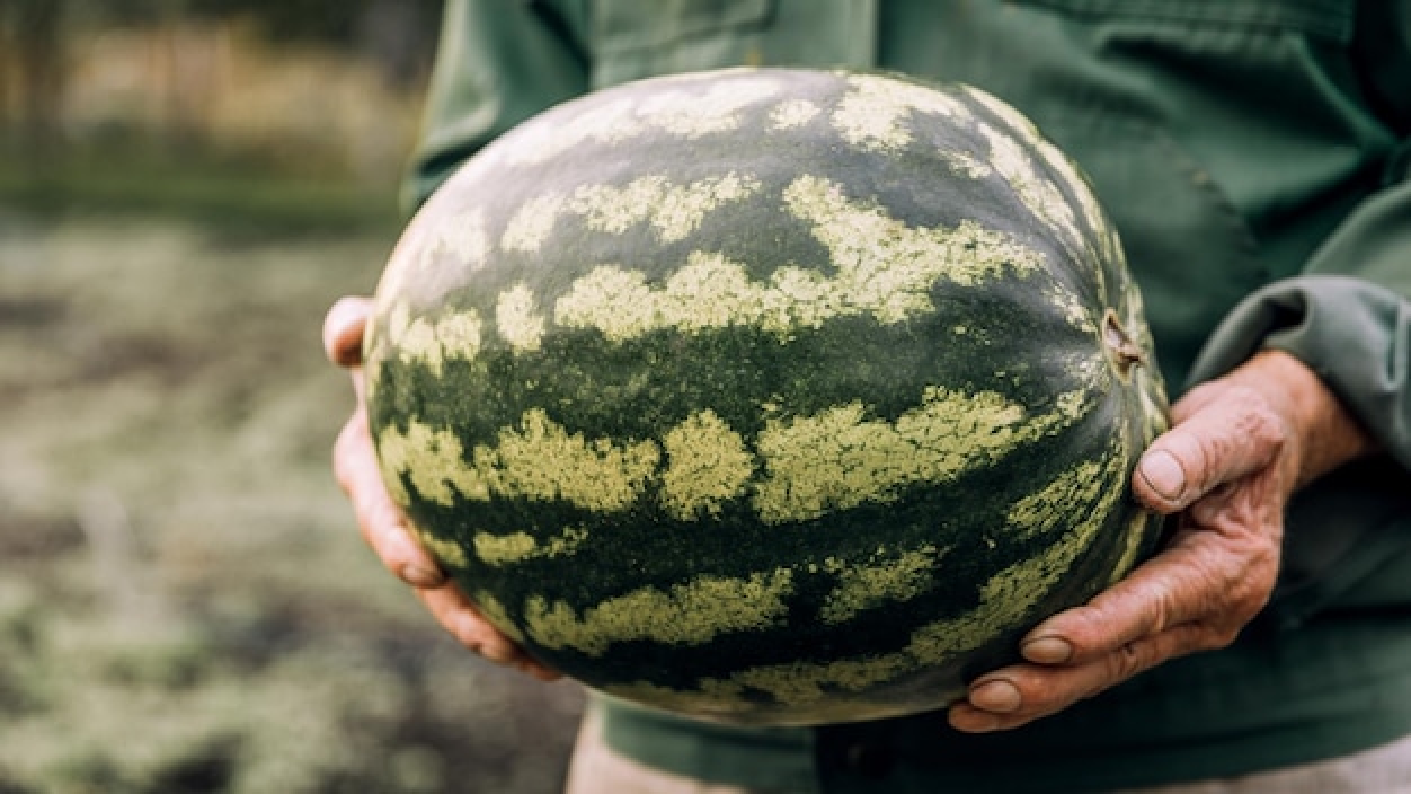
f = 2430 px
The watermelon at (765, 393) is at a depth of 984mm.
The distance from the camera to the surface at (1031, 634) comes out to 1018mm.
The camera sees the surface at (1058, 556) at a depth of 1007mm.
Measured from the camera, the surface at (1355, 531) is 1144mm away.
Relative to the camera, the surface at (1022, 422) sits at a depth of 996mm.
